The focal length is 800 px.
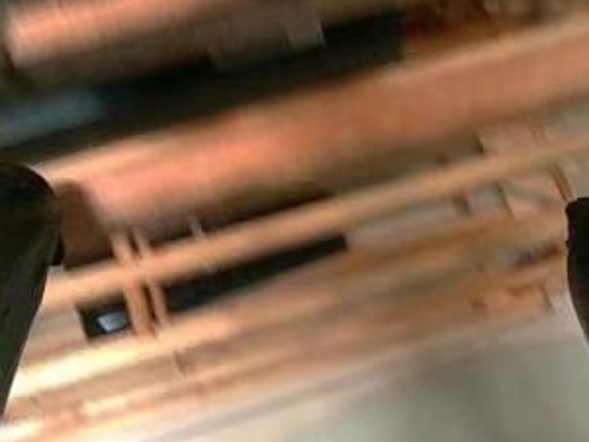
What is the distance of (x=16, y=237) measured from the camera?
86 mm

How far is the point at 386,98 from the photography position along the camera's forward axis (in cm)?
11.4

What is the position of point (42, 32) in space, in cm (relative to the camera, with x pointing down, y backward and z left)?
(-2.6, -10.5, 3.5)

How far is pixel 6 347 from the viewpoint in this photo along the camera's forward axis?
0.279ft

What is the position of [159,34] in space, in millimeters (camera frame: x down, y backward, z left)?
(-27, -110, 19)

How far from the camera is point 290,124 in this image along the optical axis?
4.41 inches

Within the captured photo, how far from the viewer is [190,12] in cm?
10.8

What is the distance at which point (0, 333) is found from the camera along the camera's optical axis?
8.2cm

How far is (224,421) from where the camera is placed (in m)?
0.71

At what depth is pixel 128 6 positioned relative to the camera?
0.350 feet

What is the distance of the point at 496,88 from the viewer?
0.382ft

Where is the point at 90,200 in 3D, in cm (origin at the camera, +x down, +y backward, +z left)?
(-0.3, -11.0, 2.9)
